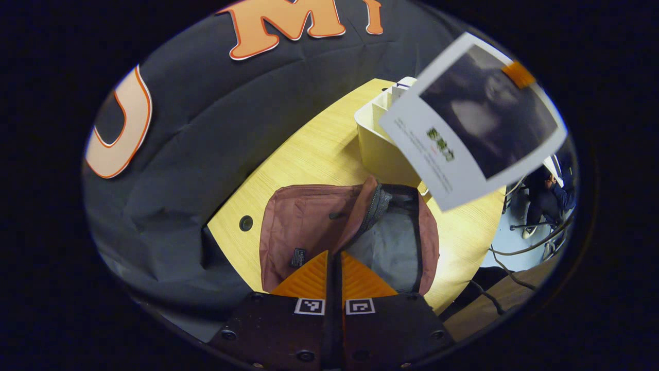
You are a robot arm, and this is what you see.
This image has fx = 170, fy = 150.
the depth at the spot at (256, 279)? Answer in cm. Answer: 34.5
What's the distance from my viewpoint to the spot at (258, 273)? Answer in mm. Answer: 352
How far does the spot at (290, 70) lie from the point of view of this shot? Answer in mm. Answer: 316
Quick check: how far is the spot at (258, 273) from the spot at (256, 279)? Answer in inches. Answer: 0.8
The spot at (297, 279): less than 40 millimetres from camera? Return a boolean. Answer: false
